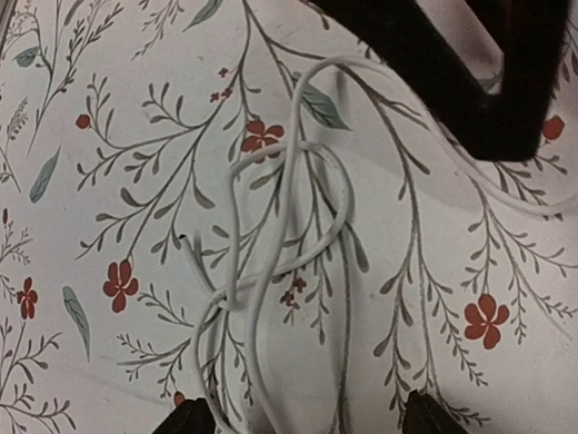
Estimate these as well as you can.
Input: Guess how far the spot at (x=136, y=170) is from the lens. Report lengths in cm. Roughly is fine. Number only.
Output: 14
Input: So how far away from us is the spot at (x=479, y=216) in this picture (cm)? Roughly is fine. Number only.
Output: 10
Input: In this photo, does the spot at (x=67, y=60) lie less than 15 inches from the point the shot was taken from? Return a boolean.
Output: True
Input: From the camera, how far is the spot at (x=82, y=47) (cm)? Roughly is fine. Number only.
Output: 16
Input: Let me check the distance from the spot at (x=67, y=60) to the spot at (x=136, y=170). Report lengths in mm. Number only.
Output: 94
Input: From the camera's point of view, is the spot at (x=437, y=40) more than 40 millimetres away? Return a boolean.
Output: True
